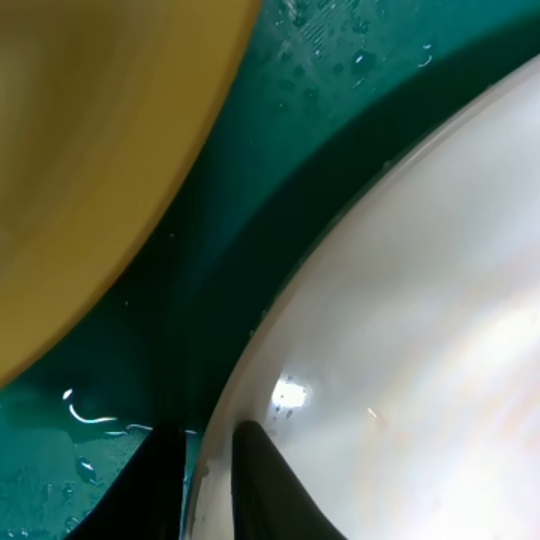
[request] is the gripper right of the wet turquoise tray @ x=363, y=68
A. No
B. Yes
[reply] A.
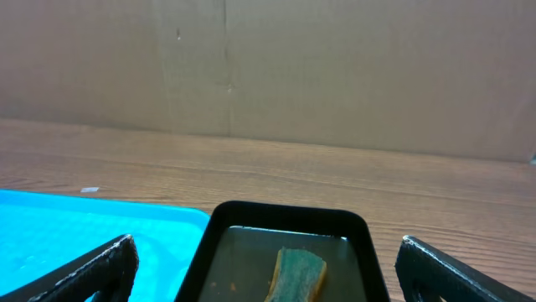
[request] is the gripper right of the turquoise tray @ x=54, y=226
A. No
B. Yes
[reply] B.
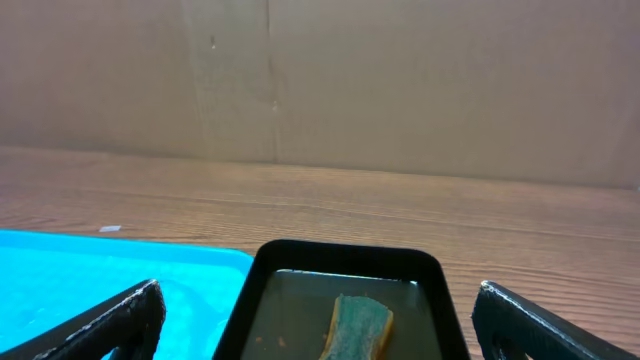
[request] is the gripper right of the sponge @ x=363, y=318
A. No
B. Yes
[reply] A.
